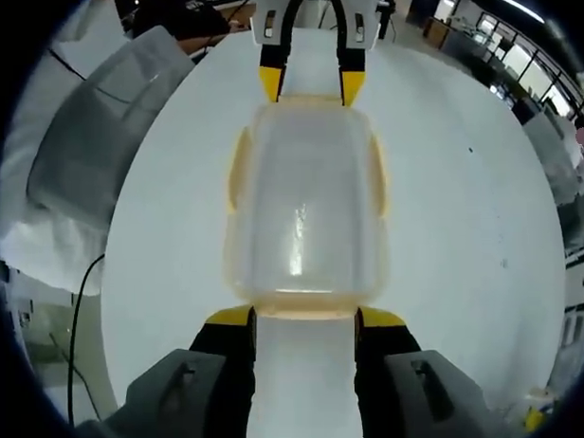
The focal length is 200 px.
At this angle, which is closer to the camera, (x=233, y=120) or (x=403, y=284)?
(x=403, y=284)

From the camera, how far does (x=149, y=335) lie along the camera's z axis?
162 mm

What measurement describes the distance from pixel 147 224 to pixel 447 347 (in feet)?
1.321

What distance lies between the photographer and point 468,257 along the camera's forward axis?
184 millimetres

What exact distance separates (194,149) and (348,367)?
1.051ft

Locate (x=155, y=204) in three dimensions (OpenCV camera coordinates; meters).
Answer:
(-0.178, -0.019, 0.216)

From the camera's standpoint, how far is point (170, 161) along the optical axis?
23.7cm

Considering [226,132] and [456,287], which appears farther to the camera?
[226,132]

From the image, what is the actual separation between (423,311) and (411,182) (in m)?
0.157

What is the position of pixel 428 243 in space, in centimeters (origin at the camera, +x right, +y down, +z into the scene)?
(15.8, 2.8, 19.3)

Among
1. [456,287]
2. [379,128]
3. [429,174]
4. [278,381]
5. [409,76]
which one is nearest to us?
[278,381]

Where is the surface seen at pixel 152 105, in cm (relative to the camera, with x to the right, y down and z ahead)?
(-30.0, -23.9, 29.8)

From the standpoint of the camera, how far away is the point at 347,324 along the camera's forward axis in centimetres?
16.9

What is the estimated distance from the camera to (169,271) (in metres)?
0.188

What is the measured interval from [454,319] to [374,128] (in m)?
0.278

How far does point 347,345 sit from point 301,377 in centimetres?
5.7

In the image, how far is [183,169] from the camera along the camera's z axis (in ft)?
0.760

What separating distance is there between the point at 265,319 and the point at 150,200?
0.208m

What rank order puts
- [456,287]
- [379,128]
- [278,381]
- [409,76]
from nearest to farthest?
[278,381], [456,287], [379,128], [409,76]

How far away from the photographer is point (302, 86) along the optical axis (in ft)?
0.916

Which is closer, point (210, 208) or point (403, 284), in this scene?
point (403, 284)

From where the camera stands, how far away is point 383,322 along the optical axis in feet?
0.265

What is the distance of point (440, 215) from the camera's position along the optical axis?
204 mm
